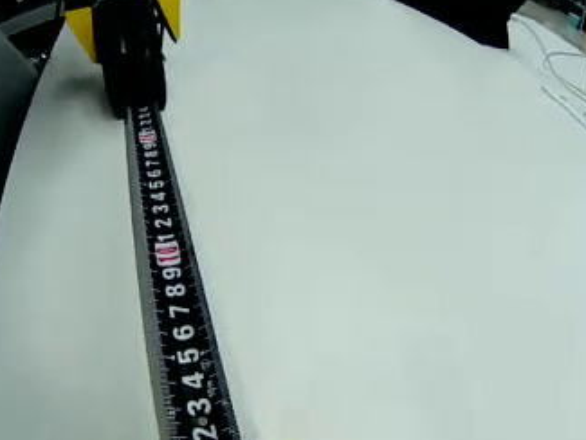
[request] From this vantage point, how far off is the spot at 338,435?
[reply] 5 inches
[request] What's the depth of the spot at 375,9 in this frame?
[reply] 21 inches
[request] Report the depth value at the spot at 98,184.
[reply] 8 inches
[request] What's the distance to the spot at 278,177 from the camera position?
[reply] 9 inches
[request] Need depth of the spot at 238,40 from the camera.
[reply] 15 inches
